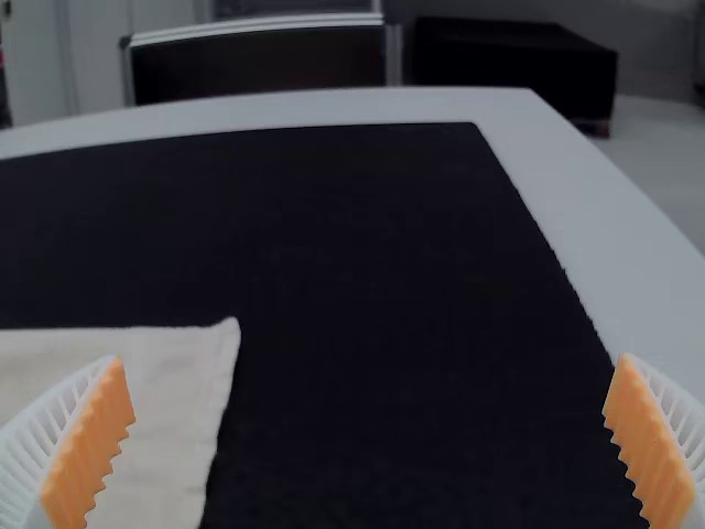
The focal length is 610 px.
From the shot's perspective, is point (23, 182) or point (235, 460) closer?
point (235, 460)

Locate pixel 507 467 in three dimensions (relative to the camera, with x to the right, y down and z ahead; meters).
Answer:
(0.082, 0.107, 0.318)

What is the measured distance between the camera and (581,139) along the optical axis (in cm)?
79.6

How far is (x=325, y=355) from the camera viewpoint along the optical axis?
408 millimetres

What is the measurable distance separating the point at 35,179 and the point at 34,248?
22.7cm

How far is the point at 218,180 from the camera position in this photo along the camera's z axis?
665mm

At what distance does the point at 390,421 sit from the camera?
1.160 feet

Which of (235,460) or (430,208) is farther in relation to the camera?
(430,208)

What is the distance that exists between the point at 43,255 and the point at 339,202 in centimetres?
31.1

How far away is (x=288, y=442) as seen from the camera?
0.340 m

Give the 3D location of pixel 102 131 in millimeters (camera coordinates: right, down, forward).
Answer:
(-418, -234, 884)

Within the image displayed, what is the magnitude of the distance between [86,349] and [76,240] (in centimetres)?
19.5

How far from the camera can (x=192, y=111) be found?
93.0 cm

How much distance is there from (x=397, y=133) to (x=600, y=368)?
48.4 centimetres

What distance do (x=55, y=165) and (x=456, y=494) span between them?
71.6 cm

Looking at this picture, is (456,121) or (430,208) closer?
(430,208)

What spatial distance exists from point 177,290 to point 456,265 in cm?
23.0

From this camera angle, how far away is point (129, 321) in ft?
1.447

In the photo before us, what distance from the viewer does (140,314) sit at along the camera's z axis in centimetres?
44.9

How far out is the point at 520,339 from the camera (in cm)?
41.6

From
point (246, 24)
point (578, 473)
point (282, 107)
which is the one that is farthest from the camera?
point (246, 24)

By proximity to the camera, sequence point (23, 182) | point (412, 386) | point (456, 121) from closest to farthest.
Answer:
point (412, 386)
point (23, 182)
point (456, 121)

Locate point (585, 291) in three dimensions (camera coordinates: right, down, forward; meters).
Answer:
(0.185, 0.013, 0.473)
